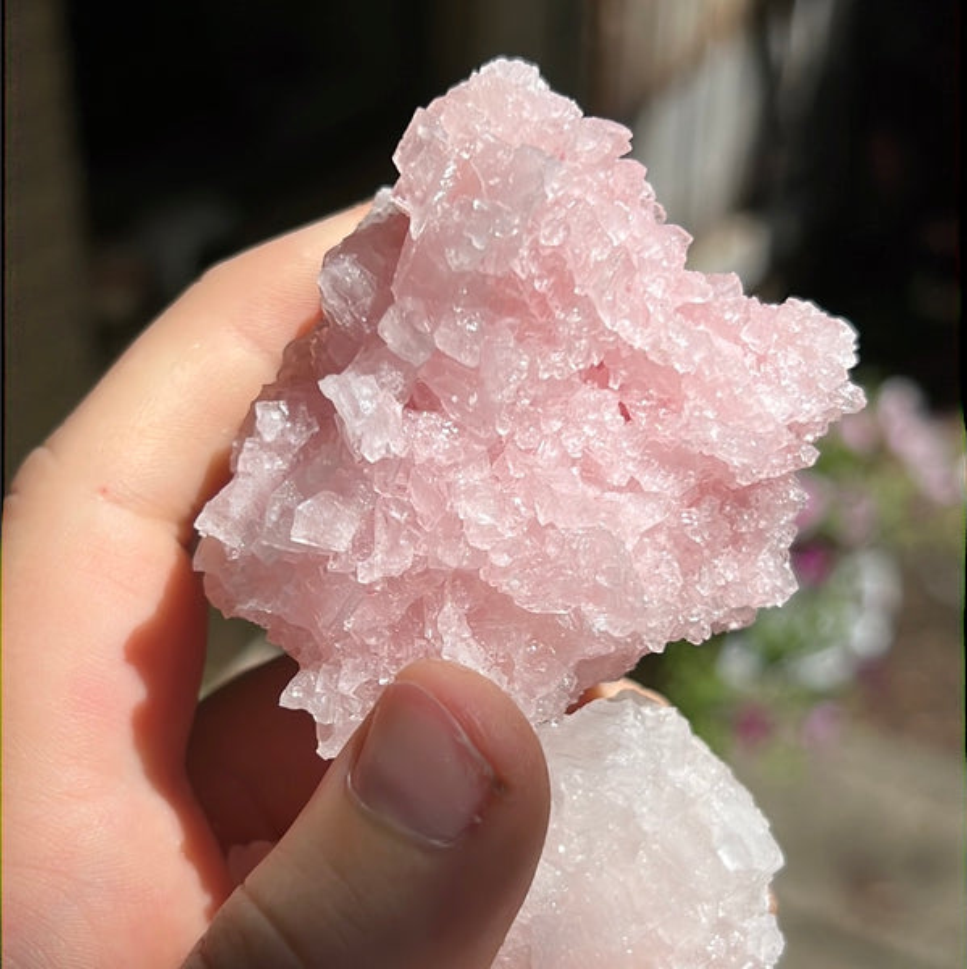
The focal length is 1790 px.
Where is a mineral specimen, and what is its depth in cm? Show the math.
Position in the image: (520, 423)
Edge pixels: (283, 700), (685, 234)
Apparent size = √((685 − 283)² + (700 − 234)²) = 615 px
Real size ≈ 7.5 cm
Distance = focal length × real size ÷ apparent size = 1790 × 7.5 ÷ 615 = 21.8 cm
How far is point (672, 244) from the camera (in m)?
0.23
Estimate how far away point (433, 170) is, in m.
0.22
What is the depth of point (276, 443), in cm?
22.4
